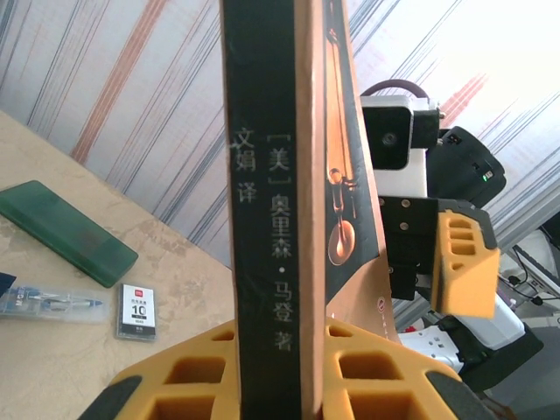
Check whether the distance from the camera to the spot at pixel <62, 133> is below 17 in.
No
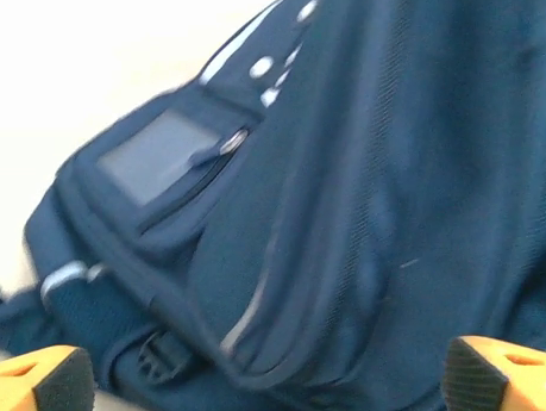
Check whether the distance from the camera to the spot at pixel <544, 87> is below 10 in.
Yes
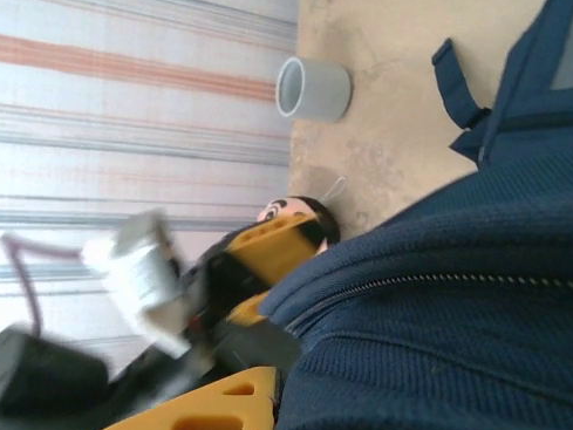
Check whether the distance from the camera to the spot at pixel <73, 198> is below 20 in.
No
